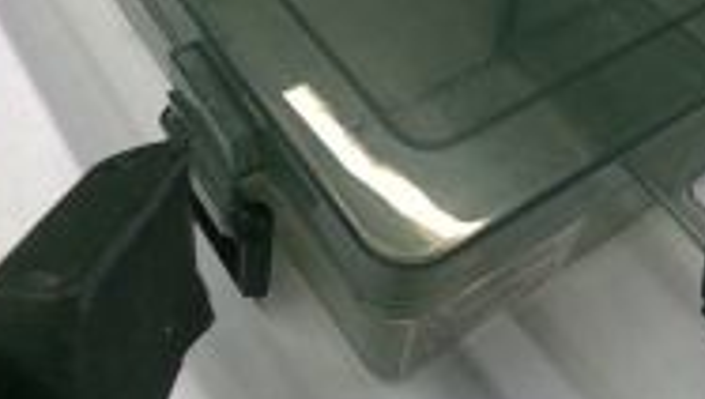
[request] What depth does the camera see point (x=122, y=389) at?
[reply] ~75 millimeters
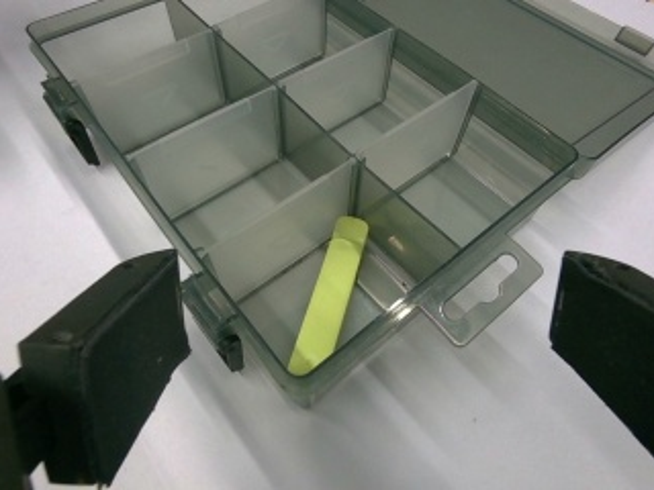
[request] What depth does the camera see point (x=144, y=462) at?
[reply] ~142 millimeters
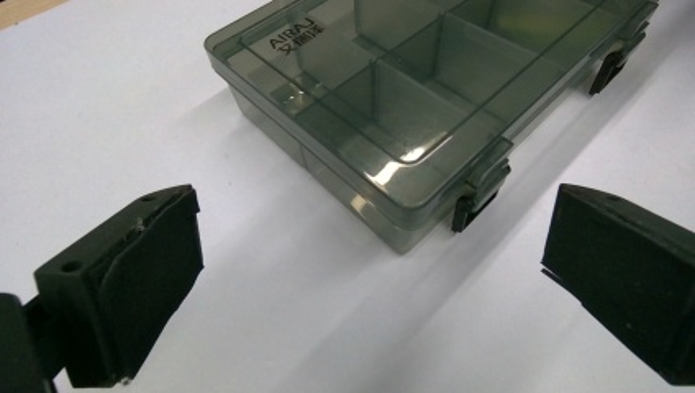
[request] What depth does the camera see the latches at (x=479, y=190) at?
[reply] ~134 millimeters
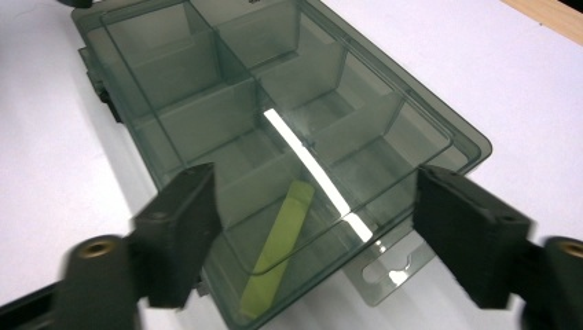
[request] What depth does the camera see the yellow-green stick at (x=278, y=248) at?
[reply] ~140 millimeters
